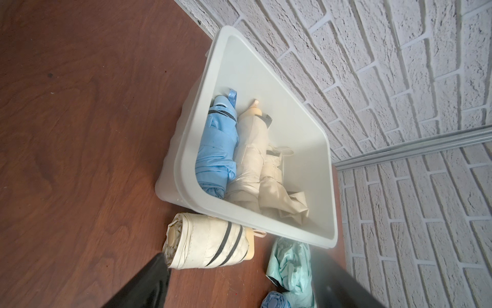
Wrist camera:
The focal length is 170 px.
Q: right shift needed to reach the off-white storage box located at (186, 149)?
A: no
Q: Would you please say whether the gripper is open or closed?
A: The gripper appears to be open, with its two dark fingers spread apart at the bottom of the photo.
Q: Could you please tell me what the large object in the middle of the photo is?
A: An off-white plastic storage bin
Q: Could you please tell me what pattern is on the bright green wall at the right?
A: The wall is actually white or pale grey rather than bright green, and it has a brick pattern.
